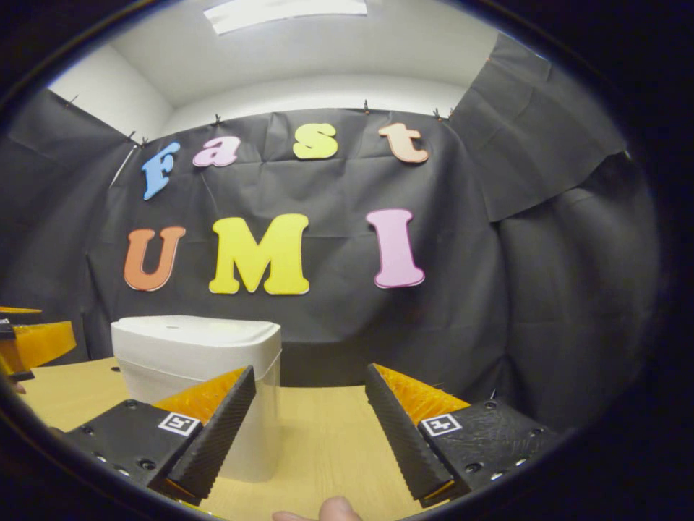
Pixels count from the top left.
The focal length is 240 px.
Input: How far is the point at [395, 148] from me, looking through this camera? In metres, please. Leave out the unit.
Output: 0.844
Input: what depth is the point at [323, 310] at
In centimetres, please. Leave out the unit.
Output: 69.9
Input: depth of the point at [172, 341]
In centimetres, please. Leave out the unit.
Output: 16.7
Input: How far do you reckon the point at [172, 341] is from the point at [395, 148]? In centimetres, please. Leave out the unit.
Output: 99.4
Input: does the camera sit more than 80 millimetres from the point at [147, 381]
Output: Yes.
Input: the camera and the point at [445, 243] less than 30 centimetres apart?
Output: No.
